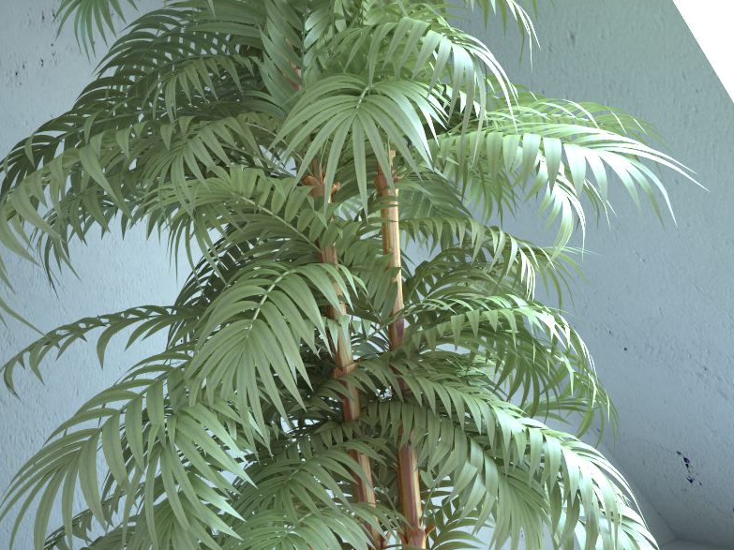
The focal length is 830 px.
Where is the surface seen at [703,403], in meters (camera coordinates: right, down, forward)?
(0.97, 0.37, 2.35)

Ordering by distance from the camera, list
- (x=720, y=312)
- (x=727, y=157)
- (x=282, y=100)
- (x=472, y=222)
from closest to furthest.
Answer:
(x=282, y=100)
(x=472, y=222)
(x=727, y=157)
(x=720, y=312)

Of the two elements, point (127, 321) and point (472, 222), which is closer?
point (127, 321)

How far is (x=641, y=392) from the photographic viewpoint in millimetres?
2507

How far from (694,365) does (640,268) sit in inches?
14.2

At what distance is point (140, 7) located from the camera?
2183mm

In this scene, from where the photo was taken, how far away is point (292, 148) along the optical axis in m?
0.77

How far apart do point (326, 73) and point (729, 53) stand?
101 centimetres

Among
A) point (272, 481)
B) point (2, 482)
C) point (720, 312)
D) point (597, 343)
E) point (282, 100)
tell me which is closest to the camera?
point (272, 481)

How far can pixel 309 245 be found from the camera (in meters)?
1.10

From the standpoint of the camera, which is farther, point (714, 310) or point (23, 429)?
point (714, 310)

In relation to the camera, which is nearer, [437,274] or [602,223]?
[437,274]

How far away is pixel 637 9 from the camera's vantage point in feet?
5.27

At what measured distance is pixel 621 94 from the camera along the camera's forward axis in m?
1.77

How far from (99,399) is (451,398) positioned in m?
0.44

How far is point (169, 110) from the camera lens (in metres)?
1.04

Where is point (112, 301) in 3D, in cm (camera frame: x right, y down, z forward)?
(-63, 6, 206)

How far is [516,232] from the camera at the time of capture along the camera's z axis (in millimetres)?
2342

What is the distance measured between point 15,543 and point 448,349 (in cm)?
131

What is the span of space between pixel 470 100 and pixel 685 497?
2449 mm

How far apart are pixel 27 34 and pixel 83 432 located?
1475 mm

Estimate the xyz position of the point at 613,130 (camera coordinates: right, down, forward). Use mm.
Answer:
(396, -232, 1329)

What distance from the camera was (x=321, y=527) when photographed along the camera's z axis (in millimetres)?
888
